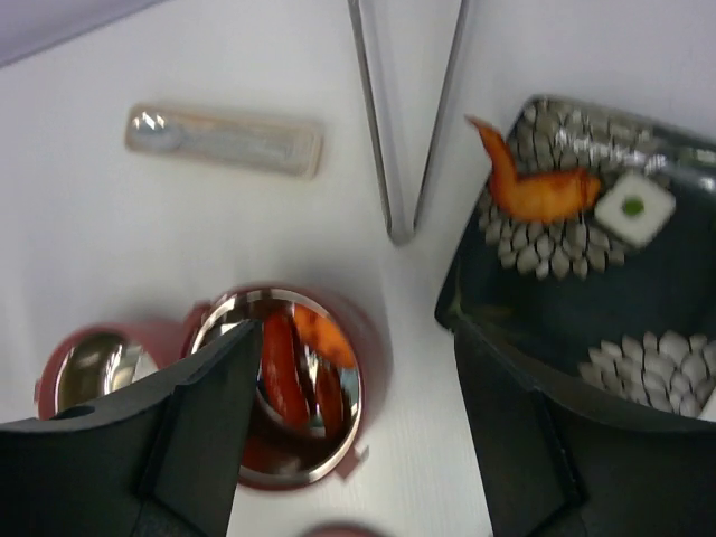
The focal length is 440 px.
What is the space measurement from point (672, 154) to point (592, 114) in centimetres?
6.0

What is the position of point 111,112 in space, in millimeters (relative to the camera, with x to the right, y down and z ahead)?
(-264, -169, 455)

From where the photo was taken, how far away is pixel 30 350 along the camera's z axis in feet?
1.574

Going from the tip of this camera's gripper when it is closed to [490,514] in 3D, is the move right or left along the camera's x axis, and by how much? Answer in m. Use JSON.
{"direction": "right", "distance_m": 0.034}

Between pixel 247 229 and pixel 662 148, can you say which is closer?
pixel 662 148

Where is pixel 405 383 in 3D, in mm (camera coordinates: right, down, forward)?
(36, 92, 366)

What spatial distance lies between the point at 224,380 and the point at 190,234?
1.149ft

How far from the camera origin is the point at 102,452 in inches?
2.29

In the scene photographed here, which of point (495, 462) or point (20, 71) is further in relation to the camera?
point (20, 71)

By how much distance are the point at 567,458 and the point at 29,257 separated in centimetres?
58.0

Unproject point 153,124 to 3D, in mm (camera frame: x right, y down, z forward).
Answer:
(-200, -142, 417)

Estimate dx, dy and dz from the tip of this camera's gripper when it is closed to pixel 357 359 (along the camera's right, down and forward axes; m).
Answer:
(-0.001, 0.036, 0.130)

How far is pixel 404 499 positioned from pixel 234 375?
0.303m

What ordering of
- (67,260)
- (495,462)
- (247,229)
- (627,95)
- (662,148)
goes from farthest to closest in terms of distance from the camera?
(67,260)
(247,229)
(627,95)
(662,148)
(495,462)

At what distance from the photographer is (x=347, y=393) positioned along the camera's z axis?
37.0 cm

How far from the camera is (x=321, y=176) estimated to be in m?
0.390

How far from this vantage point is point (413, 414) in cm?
36.3

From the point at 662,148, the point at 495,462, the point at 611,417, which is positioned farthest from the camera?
the point at 662,148

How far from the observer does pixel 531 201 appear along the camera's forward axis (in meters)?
0.318

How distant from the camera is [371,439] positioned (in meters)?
0.372

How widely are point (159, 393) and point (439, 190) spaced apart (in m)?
0.309

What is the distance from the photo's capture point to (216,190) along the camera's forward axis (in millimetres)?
419

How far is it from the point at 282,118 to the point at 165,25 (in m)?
0.173

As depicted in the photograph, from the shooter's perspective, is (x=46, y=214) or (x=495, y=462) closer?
(x=495, y=462)

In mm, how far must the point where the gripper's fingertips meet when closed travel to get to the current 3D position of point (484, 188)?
221

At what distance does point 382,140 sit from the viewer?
0.376 m

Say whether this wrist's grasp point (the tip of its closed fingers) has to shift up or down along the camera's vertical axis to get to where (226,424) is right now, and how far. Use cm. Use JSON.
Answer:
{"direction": "down", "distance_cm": 1.9}
